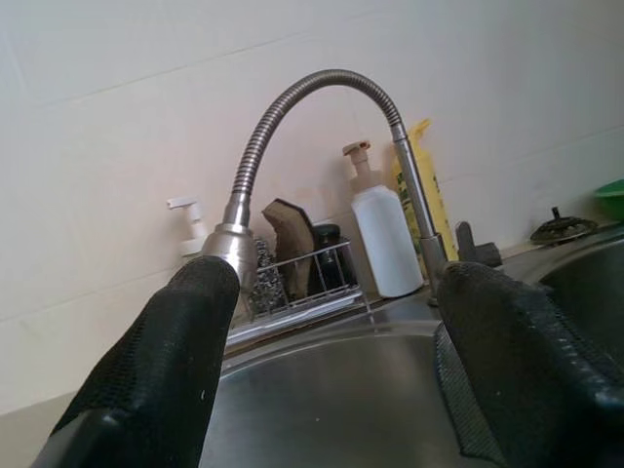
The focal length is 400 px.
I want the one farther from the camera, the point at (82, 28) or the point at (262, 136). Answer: point at (82, 28)
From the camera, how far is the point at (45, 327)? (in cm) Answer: 48
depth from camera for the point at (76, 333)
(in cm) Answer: 49
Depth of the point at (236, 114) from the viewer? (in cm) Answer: 50
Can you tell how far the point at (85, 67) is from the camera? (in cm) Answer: 48
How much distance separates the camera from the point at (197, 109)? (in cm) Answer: 50
